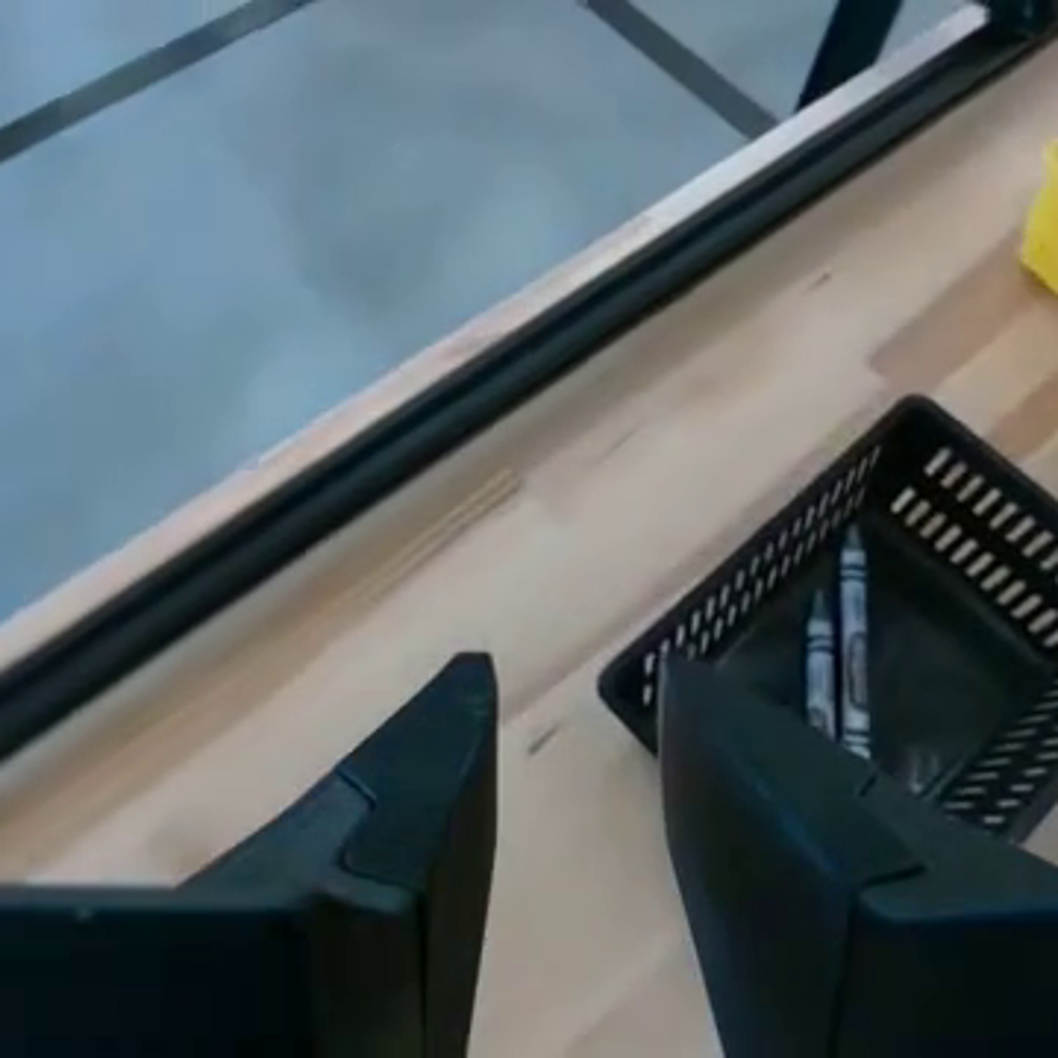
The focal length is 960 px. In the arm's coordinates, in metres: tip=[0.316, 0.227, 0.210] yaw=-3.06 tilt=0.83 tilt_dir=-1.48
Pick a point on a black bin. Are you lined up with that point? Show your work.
Black bin: at (906, 636)
Where the gripper would land if lowered vertically: (540, 914)
Offset right in the picture ~ 0.132 m
Offset up in the picture ~ 0.091 m
Picture right, in the arm's axes = (cos(yaw), sin(yaw)) = (cos(-3.06), sin(-3.06)) = (-0.997, -0.082)
Picture up, in the arm's axes = (-sin(yaw), cos(yaw)) = (0.082, -0.997)
Move = offset right * picture right + offset up * picture up = 0.132 * (-0.997, -0.082) + 0.091 * (0.082, -0.997) = (-0.124, -0.102) m
Goal = tip + move = (0.316, 0.227) + (-0.124, -0.102) = (0.192, 0.125) m
Length of the move = sqrt((-0.124)**2 + (-0.102)**2) = 0.161 m
Lined up (within 0.02 m)? 0.161 >= 0.02, so no
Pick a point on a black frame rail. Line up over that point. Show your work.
Black frame rail: at (433, 442)
Where the gripper would land if lowered vertically: (540, 914)
Offset right in the picture ~ -0.038 m
Offset up in the picture ~ 0.167 m
Picture right, in the arm's axes = (cos(yaw), sin(yaw)) = (cos(-3.06), sin(-3.06)) = (-0.997, -0.082)
Picture up, in the arm's axes = (-sin(yaw), cos(yaw)) = (0.082, -0.997)
Move = offset right * picture right + offset up * picture up = -0.038 * (-0.997, -0.082) + 0.167 * (0.082, -0.997) = (0.052, -0.163) m
Goal = tip + move = (0.316, 0.227) + (0.052, -0.163) = (0.368, 0.064) m
Length of the move = sqrt(0.052**2 + (-0.163)**2) = 0.171 m
Lined up before moving (within 0.02 m)? 0.171 >= 0.02, so no
